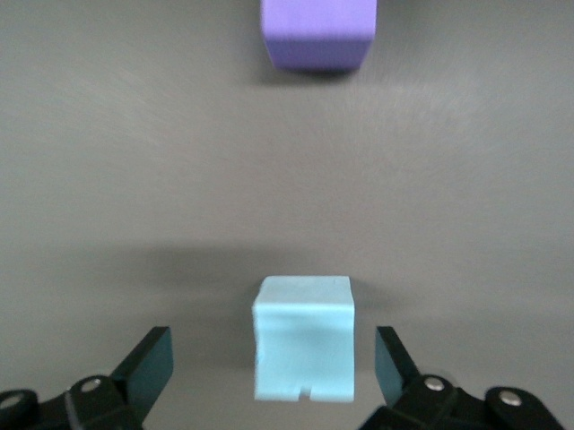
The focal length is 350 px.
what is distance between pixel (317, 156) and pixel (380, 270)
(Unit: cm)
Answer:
9.8 centimeters
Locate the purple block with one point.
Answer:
(317, 34)
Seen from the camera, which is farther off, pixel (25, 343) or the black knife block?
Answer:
No black knife block visible
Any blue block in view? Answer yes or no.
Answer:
Yes
